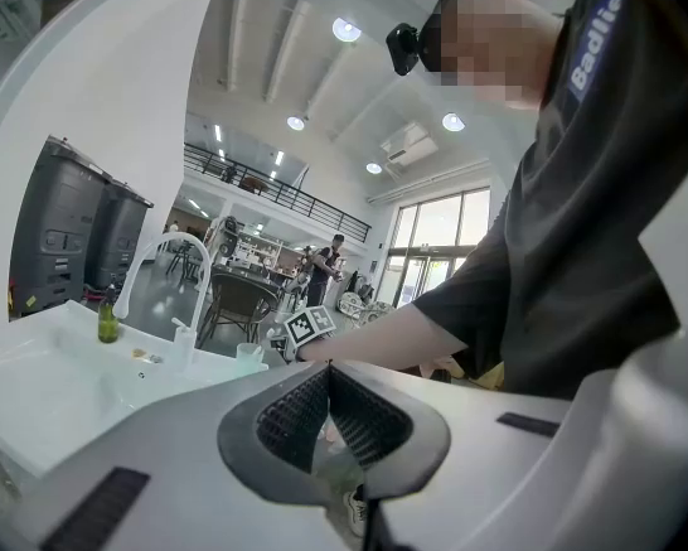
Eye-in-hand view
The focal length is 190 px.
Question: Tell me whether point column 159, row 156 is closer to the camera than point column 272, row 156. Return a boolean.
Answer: True

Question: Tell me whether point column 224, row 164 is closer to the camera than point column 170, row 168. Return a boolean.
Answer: False

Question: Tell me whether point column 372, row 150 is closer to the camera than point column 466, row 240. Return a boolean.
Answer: False

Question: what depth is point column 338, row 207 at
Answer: Its depth is about 21.3 ft.

